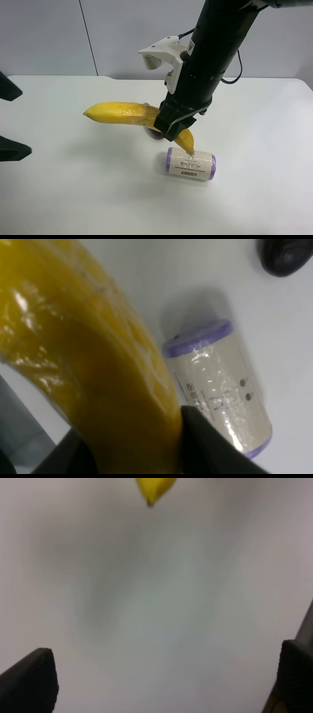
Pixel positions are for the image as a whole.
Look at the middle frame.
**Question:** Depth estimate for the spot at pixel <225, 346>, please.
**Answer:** ~241 millimetres

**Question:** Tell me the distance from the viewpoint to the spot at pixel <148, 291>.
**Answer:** ~286 millimetres

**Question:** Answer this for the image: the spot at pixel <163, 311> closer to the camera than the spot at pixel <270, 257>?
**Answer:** no

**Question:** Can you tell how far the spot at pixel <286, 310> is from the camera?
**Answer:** ~281 millimetres

